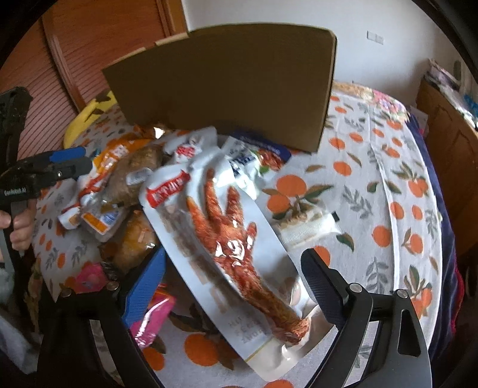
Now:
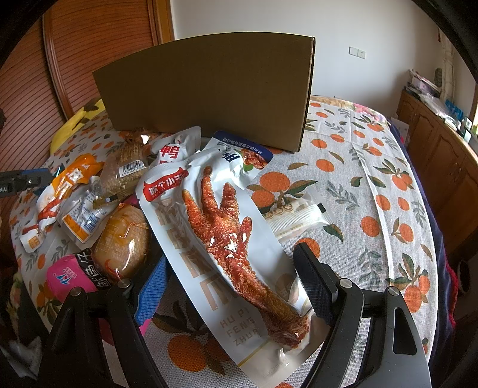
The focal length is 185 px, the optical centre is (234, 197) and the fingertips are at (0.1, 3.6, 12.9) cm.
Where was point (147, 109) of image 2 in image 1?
[161, 106]
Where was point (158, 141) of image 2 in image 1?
[172, 140]
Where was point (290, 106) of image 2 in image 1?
[310, 106]
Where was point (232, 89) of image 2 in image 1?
[248, 88]
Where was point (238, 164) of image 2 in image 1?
[254, 166]
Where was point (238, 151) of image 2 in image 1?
[254, 152]
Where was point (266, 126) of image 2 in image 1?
[283, 125]
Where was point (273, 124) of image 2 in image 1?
[291, 124]
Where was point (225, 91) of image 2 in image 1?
[241, 89]
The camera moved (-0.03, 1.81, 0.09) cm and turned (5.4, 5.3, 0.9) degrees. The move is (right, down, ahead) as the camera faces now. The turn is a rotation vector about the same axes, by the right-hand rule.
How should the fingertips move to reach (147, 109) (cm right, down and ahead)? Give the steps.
Same point in image 1: (161, 106)
Lens distortion: too large to triangulate
Depth ≈ 20.3 cm
Right of the camera ≈ -11.4 cm
Down from the camera ≈ -11.6 cm
Offset = (right, down, depth) − fingertips = (-11.4, -11.6, 20.3) − (0.1, 3.6, 12.9) = (-11.5, -15.2, 7.4) cm
Between the fingers? no
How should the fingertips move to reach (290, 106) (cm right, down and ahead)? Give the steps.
Same point in image 1: (310, 106)
Lens distortion: large, but it mostly cancels out here
Without the rotation = (310, 106) rotated by (-5.4, -5.3, -0.9) degrees = (287, 128)
Disparity in y = 128 − 106 = 22 px
Pixels from centre = 128 − 197 = -69 px
Depth = (focal length × move down − pixels from centre × move ahead) / disparity = (185 × 1.81 − (-69) × 0.09) / 22 = (334.85 − (-6.21)) / 22 = 341.06 / 22 = 15.5 cm
Right of the camera ≈ 5.4 cm
Down from the camera ≈ -8.8 cm
Offset = (right, down, depth) − fingertips = (5.4, -8.8, 15.5) − (0.1, 3.6, 12.9) = (5.3, -12.4, 2.6) cm
Between the fingers? no
